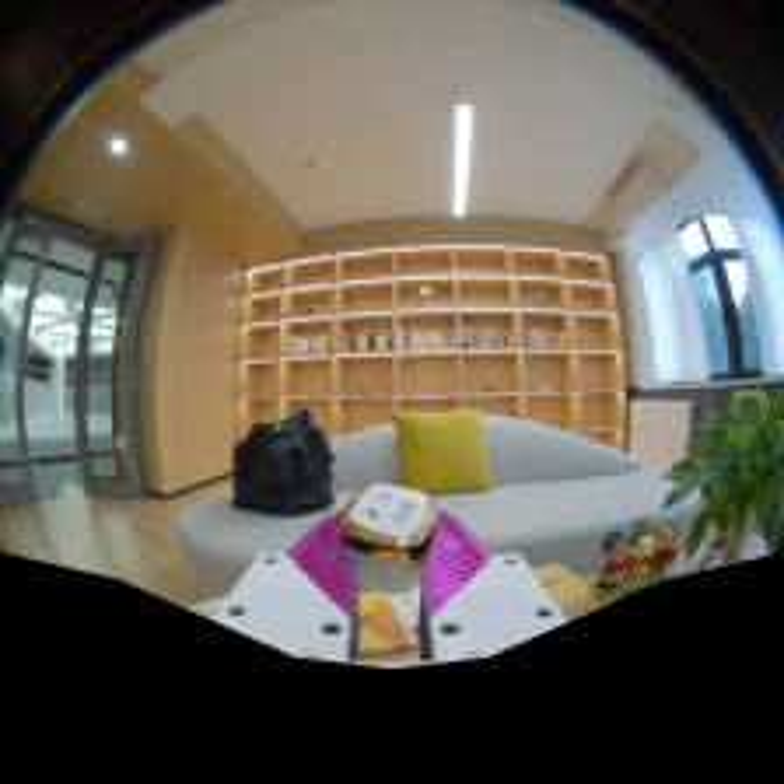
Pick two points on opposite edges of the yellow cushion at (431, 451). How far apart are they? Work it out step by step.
Actual span ≈ 36.2 cm
Edge pixels: (400, 451), (484, 451)
Span in the image = 484 - 400 = 84 px
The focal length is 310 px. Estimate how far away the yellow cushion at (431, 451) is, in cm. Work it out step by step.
Depth = focal length * actual span / span in the image = 310 * 36.2 / 84 = 133.6 cm
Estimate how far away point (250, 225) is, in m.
2.030
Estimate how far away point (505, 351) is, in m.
2.567
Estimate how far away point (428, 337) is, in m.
2.761
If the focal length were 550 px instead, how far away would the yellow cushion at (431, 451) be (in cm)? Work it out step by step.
Depth = focal length * actual span / span in the image = 550 * 36.2 / 84 = 237.0 cm
